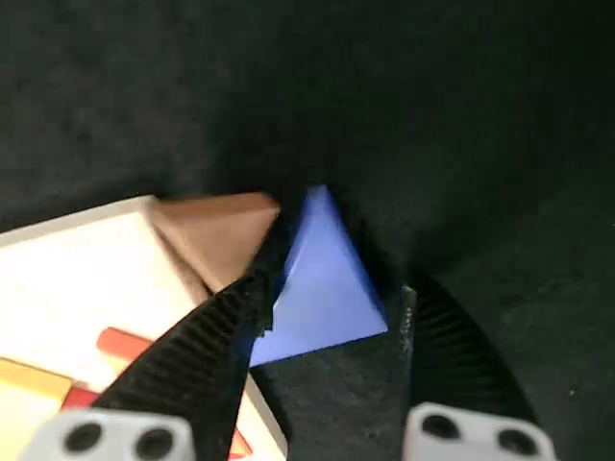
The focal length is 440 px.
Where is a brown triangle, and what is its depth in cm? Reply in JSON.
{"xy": [216, 235], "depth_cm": 10.8}
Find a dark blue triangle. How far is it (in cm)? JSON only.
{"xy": [322, 274], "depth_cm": 11.9}
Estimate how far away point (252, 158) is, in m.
0.108
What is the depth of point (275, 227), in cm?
11.8
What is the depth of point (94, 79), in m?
0.097
